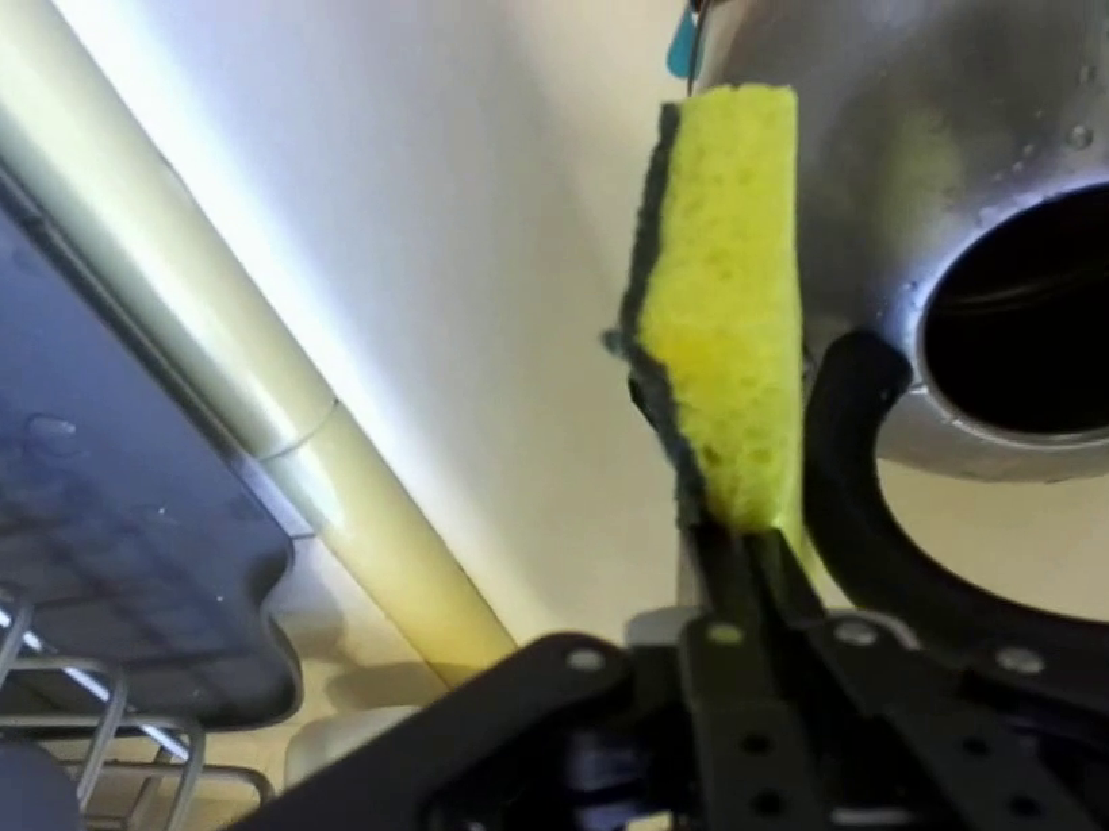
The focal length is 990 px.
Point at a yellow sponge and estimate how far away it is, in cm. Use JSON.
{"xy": [712, 329], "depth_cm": 13.4}
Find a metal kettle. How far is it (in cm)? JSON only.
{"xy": [1097, 166], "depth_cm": 20.7}
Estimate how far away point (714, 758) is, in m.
0.094
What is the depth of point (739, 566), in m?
0.150
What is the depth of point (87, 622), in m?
0.292
